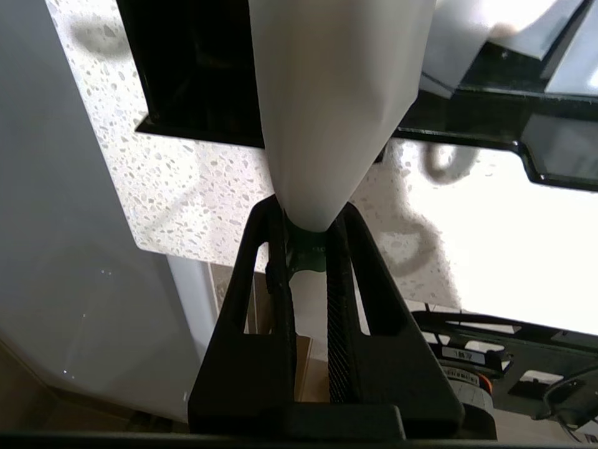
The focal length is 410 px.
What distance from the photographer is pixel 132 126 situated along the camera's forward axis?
0.663ft

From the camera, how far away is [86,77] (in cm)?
18.6

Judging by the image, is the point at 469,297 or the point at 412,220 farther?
the point at 469,297

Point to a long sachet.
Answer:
[335,106]

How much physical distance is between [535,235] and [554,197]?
0.078 feet

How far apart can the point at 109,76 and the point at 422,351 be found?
17.8cm

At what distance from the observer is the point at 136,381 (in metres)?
1.252

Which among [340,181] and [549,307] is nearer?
[340,181]

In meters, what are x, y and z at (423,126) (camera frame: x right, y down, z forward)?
(0.040, -0.032, 0.137)

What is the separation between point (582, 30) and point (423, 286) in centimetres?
15.6

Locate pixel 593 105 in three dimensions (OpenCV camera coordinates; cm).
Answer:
(9.6, -3.9, 14.2)

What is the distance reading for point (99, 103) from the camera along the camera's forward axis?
0.195m

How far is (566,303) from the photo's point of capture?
0.773 ft

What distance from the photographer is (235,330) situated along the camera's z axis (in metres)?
0.087

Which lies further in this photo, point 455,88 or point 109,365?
point 109,365

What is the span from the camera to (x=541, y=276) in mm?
224

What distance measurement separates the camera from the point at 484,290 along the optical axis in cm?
24.1
